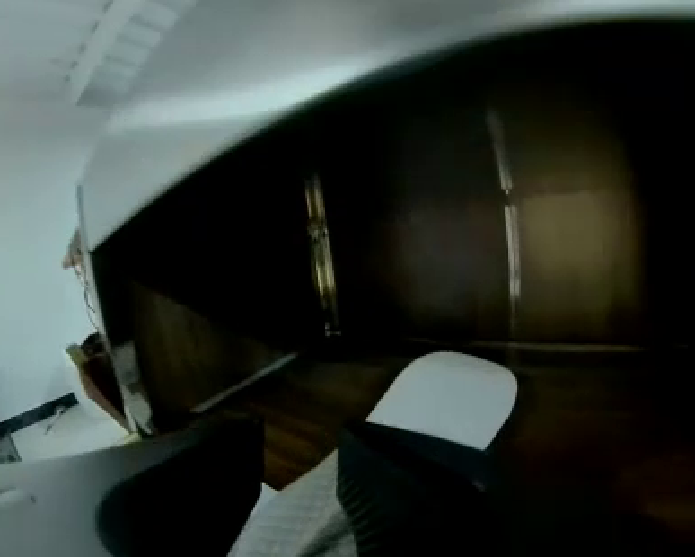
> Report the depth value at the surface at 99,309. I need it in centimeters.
22 centimeters.
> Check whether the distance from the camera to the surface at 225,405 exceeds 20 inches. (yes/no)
No.
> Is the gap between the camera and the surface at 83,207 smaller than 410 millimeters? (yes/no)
Yes.
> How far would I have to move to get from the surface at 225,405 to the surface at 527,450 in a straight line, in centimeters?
36 centimeters.
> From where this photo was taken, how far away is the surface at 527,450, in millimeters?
208 millimeters.
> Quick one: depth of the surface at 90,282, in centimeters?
22 centimeters.
